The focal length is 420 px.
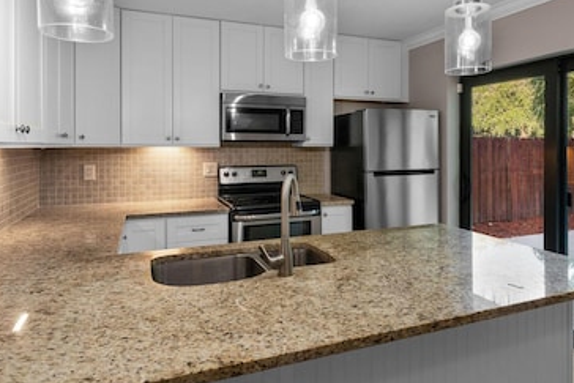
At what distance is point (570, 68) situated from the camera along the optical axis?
270cm

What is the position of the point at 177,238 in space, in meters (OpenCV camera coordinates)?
(-0.80, 0.33, 3.20)

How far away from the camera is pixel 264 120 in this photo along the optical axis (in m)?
3.52

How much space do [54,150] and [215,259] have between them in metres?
2.29

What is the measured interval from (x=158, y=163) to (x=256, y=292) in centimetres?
257

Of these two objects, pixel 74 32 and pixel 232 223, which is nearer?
pixel 74 32

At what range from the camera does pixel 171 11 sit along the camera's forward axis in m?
3.21

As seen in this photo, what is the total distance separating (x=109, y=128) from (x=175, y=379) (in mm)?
2720

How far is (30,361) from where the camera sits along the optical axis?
3.15ft

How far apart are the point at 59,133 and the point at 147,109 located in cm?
113

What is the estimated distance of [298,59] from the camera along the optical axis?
1.58 meters

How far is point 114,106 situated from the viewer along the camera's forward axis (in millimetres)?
3219

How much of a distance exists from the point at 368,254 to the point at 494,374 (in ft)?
2.02

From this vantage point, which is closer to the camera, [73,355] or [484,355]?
[73,355]

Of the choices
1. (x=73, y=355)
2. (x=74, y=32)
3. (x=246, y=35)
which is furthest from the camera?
(x=246, y=35)

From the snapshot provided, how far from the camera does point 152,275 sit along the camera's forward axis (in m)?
1.64

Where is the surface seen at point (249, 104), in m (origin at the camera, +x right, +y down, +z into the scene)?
(-0.30, -0.74, 3.47)

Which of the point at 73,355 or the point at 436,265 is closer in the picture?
the point at 73,355

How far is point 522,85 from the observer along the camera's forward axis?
3.09 metres

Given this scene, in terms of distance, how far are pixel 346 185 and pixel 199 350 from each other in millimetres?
2959

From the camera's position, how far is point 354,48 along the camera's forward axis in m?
3.85

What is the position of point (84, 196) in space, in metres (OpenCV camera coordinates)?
(-1.62, 0.02, 3.48)

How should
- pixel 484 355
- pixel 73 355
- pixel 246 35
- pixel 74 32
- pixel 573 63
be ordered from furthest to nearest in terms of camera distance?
pixel 246 35 → pixel 573 63 → pixel 484 355 → pixel 74 32 → pixel 73 355
